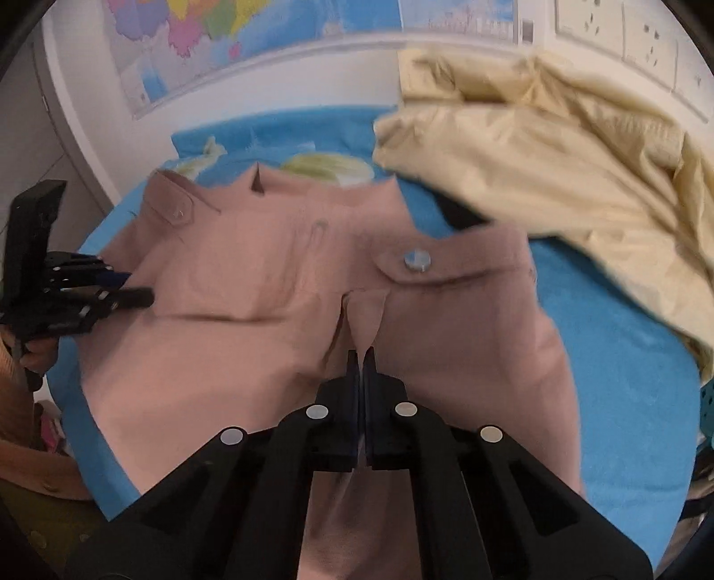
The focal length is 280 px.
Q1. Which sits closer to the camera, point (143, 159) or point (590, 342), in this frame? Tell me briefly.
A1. Should be point (590, 342).

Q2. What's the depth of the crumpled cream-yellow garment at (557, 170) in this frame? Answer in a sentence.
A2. That's 133 mm.

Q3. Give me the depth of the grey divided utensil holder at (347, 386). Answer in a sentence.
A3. No grey divided utensil holder in view, so I can't say.

